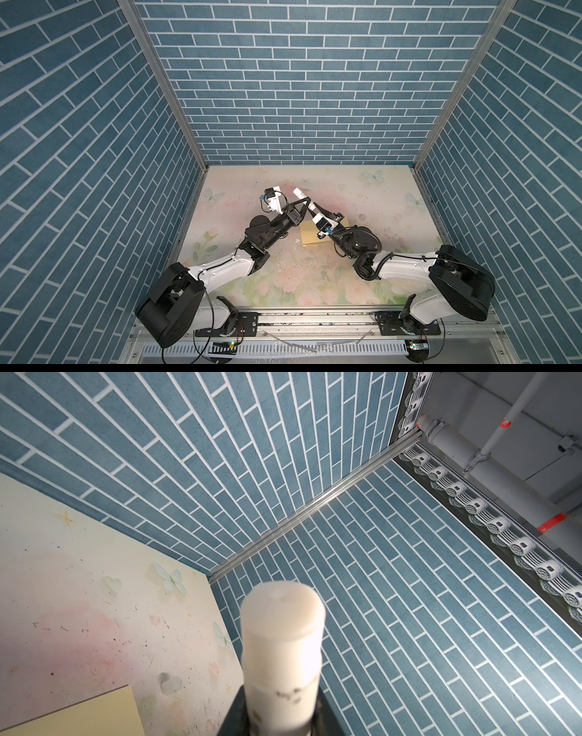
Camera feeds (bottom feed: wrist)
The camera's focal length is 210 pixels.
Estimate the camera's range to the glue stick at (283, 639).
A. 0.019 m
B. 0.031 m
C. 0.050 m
C. 0.050 m
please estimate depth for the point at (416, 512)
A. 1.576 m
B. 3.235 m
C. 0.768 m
C. 0.768 m
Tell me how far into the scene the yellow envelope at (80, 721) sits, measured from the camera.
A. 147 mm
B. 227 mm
B. 227 mm
